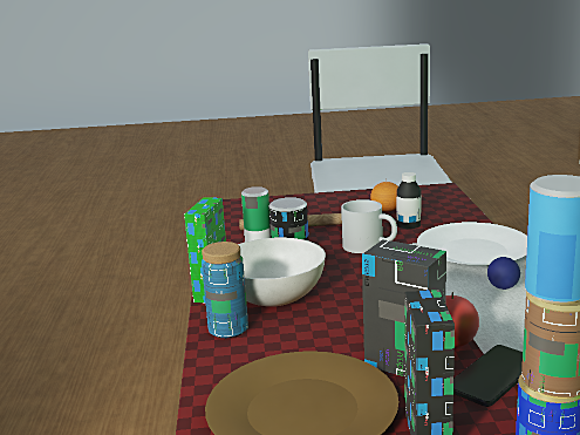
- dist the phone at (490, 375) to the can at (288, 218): 53.9 centimeters
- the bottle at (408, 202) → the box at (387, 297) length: 58.0 centimeters
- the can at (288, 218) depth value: 144.3 centimeters
